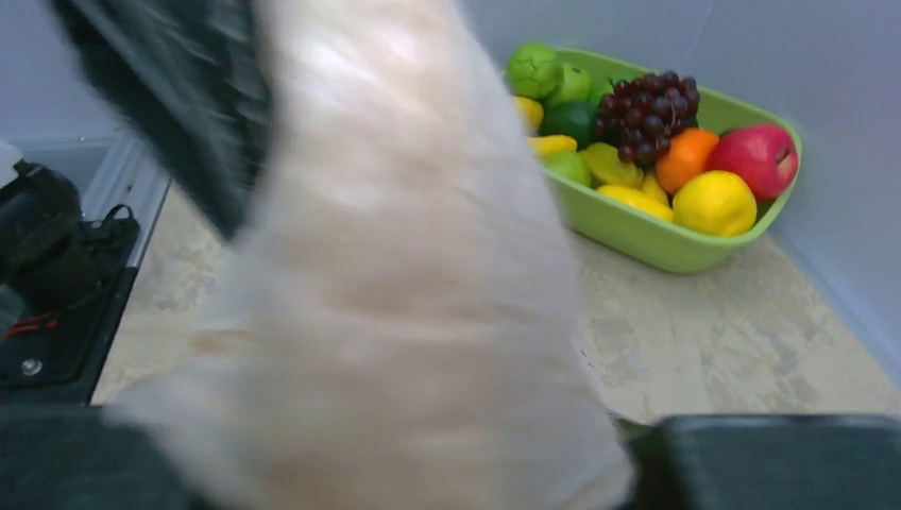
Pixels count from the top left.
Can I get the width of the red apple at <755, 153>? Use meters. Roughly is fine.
0.08 meters
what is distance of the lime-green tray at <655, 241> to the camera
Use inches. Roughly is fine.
18 inches
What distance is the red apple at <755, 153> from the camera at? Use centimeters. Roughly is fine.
43 centimeters
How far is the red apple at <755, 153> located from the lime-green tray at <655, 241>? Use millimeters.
123 millimeters
